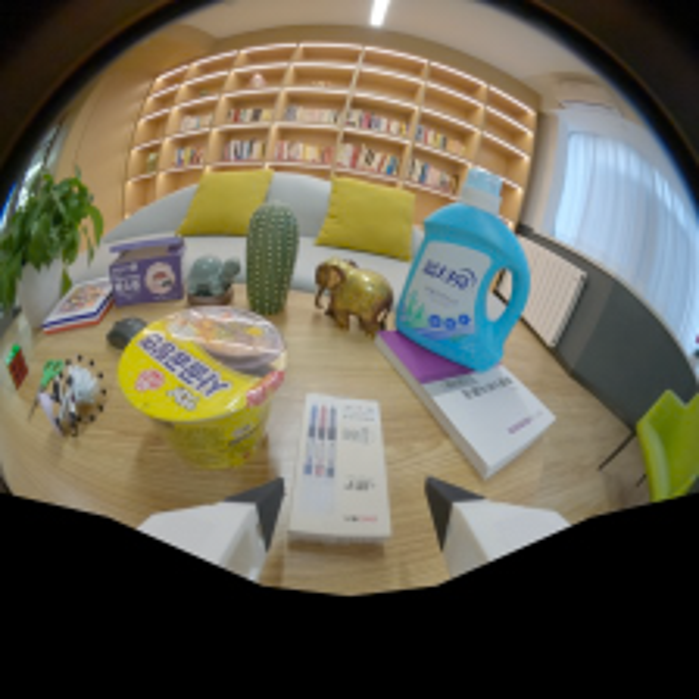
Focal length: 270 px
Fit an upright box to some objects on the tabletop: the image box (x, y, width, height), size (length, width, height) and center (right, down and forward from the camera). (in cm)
- yellow instant noodle cup: [119, 306, 168, 162], [13.4, 12.8, 9.9], [-12.4, 4.2, 21.2] cm

